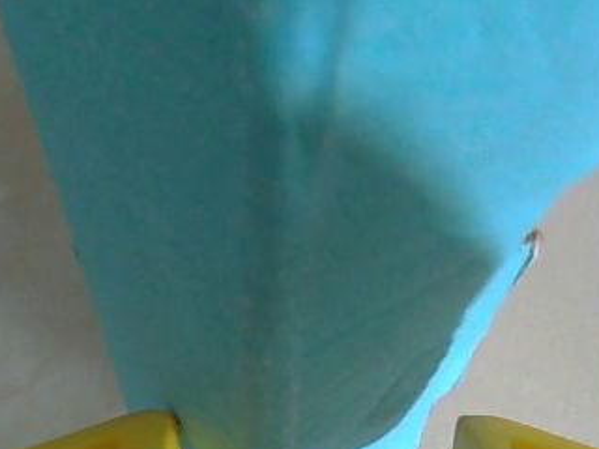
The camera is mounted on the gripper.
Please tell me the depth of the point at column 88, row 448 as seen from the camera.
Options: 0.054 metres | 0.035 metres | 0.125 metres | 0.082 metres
0.082 metres
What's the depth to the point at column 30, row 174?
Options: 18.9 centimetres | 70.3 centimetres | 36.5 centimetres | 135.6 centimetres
18.9 centimetres
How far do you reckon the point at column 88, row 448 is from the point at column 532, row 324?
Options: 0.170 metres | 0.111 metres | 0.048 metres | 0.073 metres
0.170 metres
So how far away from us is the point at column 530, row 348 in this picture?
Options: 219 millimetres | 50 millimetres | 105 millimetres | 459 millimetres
219 millimetres
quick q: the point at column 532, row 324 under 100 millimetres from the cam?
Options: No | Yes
No
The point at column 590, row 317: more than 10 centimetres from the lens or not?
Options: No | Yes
Yes
